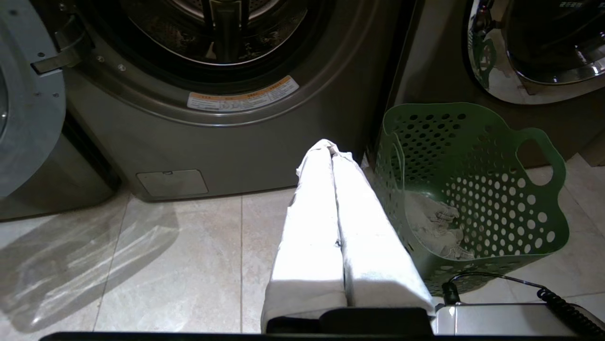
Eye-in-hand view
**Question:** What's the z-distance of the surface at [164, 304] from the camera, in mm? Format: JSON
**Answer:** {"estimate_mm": 715}

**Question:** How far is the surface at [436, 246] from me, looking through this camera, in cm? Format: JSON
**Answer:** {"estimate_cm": 76.1}

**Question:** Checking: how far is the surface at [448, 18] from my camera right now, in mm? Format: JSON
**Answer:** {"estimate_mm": 561}

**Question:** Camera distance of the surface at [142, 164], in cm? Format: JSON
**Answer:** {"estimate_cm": 74.3}

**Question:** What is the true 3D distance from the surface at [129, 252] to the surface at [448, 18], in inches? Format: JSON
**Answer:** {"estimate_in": 35.4}

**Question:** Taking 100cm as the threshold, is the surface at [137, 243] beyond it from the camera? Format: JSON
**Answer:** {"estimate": false}

